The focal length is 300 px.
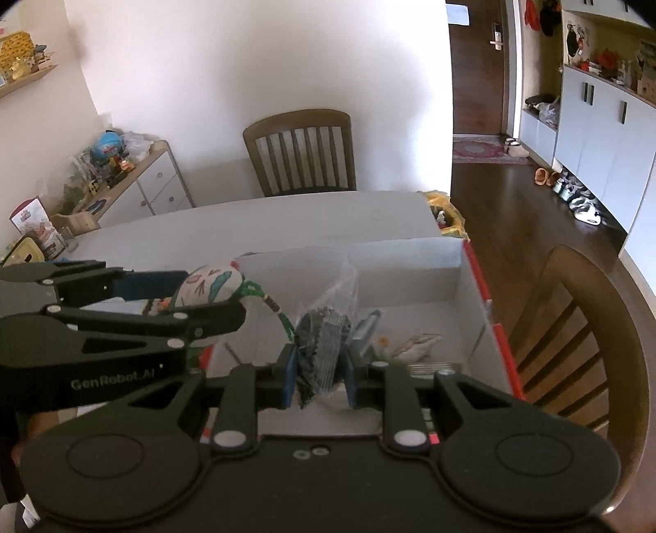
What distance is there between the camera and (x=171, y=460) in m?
0.045

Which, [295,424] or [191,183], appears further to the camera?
[191,183]

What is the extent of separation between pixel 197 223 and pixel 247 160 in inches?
30.14

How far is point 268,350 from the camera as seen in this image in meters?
0.389

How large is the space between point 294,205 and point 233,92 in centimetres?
81.8

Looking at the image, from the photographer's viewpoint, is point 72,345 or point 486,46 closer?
point 72,345

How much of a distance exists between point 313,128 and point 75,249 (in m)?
1.017

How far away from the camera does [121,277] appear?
0.536 ft

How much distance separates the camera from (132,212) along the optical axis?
100.3 cm

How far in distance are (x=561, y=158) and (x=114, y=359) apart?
8.808 ft

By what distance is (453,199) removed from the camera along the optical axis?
1.855 meters

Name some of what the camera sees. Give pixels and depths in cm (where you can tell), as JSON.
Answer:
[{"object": "clear bag", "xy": [323, 332]}, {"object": "red box", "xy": [477, 276], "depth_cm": 28.2}]

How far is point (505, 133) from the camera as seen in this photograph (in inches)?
94.31

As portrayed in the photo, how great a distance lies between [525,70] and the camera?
176.9 cm

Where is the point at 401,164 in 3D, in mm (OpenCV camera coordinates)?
(363, -518, 1266)

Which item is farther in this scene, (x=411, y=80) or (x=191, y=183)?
(x=191, y=183)

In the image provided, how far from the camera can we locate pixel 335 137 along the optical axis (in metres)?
1.158

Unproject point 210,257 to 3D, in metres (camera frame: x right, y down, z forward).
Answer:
(-0.210, -0.044, 0.560)
